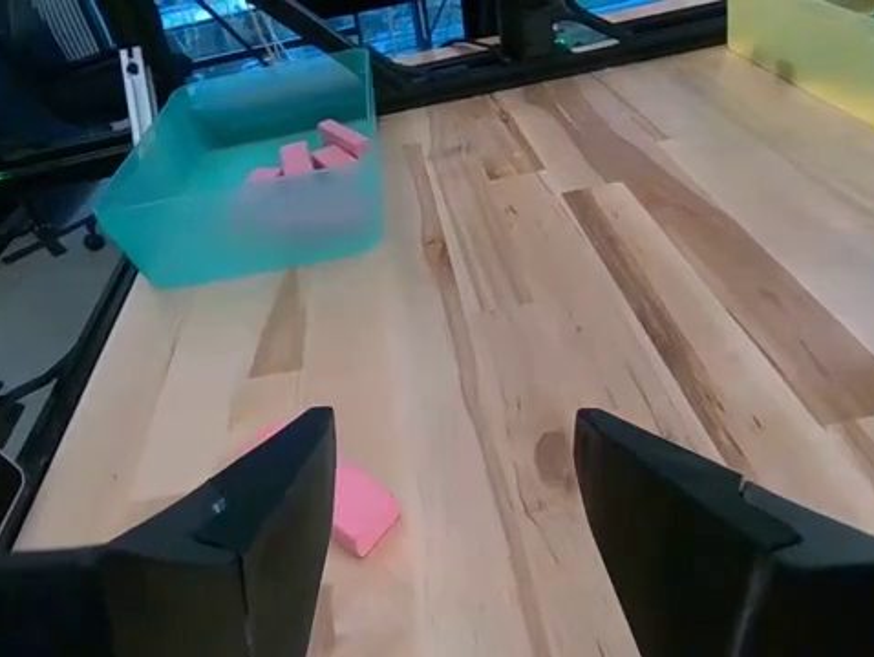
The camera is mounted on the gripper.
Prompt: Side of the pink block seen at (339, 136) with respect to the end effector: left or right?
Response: left

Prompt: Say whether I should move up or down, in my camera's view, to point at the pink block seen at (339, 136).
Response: up

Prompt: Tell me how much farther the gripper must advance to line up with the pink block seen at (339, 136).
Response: 437mm

